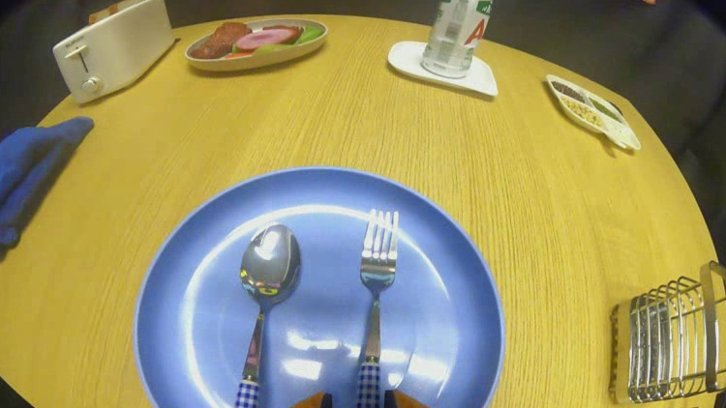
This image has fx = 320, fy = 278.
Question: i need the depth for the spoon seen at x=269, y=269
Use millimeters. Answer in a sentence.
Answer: Seen from the camera, the spoon seen at x=269, y=269 lies at a depth of 170 mm.

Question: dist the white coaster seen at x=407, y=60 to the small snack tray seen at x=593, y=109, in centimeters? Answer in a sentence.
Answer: The distance from the white coaster seen at x=407, y=60 to the small snack tray seen at x=593, y=109 is 29.5 cm.

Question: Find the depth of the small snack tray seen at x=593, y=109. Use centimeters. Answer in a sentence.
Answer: Along the camera's viewing axis, the small snack tray seen at x=593, y=109 is 37.9 cm out.

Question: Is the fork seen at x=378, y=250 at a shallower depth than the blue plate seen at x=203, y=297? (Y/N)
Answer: N

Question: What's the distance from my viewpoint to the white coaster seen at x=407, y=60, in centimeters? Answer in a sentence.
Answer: From the lens, the white coaster seen at x=407, y=60 is about 39.0 cm away.

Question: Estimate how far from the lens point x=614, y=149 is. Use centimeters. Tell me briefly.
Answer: The range from the camera to point x=614, y=149 is 35.6 cm.

